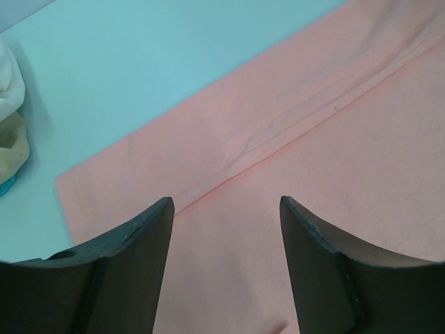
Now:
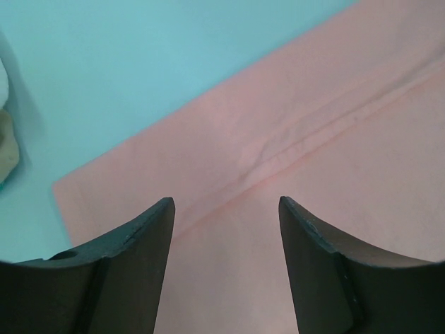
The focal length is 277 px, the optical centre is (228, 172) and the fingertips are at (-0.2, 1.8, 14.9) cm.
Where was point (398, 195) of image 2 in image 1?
[380, 179]
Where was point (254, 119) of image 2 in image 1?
[241, 114]
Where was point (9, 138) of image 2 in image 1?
[22, 138]
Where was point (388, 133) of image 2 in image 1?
[367, 120]
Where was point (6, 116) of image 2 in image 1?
[21, 121]
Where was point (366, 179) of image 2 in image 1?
[347, 164]
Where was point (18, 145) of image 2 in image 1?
[29, 145]
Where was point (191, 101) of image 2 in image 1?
[184, 101]
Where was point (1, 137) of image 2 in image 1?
[14, 137]
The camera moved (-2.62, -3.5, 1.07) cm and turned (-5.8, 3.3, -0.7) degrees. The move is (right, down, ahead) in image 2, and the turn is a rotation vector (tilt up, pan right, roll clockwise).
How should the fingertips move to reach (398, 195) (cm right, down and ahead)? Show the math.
In image 1: (380, 179)
Lens distortion: small
With the camera's turn undone = (380, 179) rotated by (5.8, -3.3, 0.7) degrees = (360, 153)
Disparity in y = 153 − 195 = -42 px
Pixels from centre = 153 − 172 = -19 px
Depth = (focal length × move down − pixels from centre × move ahead) / disparity = (277 × (-3.5) − (-19) × 1.07) / (-42) = (-969.5 − (-20.33)) / (-42) = -949.17 / (-42) = 22.6 cm
Right of the camera ≈ 14.1 cm
Down from the camera ≈ 1.9 cm
Offset = (right, down, depth) − fingertips = (14.1, 1.9, 22.6) − (-0.2, 1.8, 14.9) = (14.3, 0.1, 7.7) cm
If I closed now, would that point be between the fingertips? no
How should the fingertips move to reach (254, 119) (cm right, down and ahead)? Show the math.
In image 1: (241, 114)
Lens distortion: small
With the camera's turn undone = (241, 114) rotated by (5.8, -3.3, 0.7) degrees = (226, 84)
Disparity in y = 84 − 119 = -35 px
Pixels from centre = 84 − 172 = -88 px
Depth = (focal length × move down − pixels from centre × move ahead) / disparity = (277 × (-3.5) − (-88) × 1.07) / (-35) = (-969.5 − (-94.16)) / (-35) = -875.34 / (-35) = 25.0 cm
Right of the camera = (x − centre x) × depth / focal length = (254 − 228) × 25.0 / 277 = 2.3 cm
Down from the camera = (y − centre y) × depth / focal length = (119 − 172) × 25.0 / 277 = -4.8 cm
Offset = (right, down, depth) − fingertips = (2.3, -4.8, 25.0) − (-0.2, 1.8, 14.9) = (2.5, -6.6, 10.1) cm
If I closed now, would that point be between the fingertips? no
